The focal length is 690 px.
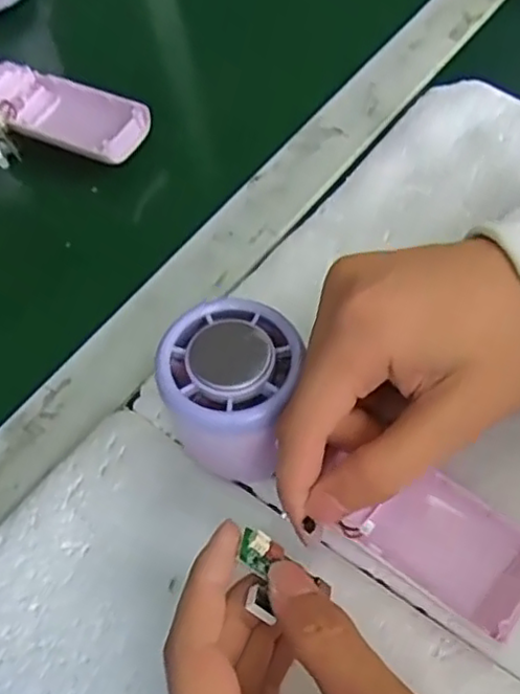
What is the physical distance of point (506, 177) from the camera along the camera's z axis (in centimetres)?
37.1

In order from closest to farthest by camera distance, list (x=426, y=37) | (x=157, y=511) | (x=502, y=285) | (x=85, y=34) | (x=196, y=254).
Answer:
(x=502, y=285) → (x=157, y=511) → (x=196, y=254) → (x=426, y=37) → (x=85, y=34)

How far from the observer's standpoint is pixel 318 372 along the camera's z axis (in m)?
0.224

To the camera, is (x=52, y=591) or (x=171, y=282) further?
(x=171, y=282)

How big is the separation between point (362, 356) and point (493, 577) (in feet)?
0.332

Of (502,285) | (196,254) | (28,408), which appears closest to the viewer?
(502,285)

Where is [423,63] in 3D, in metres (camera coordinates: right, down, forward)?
(0.103, -0.171, 0.447)

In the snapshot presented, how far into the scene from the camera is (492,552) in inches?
9.64

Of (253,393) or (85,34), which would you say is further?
(85,34)

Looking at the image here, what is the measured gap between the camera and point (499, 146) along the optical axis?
1.256 ft

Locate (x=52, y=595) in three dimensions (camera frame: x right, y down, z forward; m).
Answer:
(-0.082, 0.099, 0.272)

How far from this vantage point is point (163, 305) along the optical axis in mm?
359

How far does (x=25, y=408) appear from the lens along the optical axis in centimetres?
34.0

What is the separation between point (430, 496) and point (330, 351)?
3.08 inches

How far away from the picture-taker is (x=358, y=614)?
0.820 ft

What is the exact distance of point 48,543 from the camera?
0.935ft

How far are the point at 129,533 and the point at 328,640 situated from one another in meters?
0.117

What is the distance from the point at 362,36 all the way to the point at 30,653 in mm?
633

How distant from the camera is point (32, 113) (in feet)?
1.421

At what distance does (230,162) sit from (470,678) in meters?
0.752

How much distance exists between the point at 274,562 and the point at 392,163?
0.809 ft

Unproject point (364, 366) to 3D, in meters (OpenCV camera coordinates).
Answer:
(0.034, 0.007, 0.222)

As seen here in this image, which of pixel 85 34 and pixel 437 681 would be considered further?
pixel 85 34
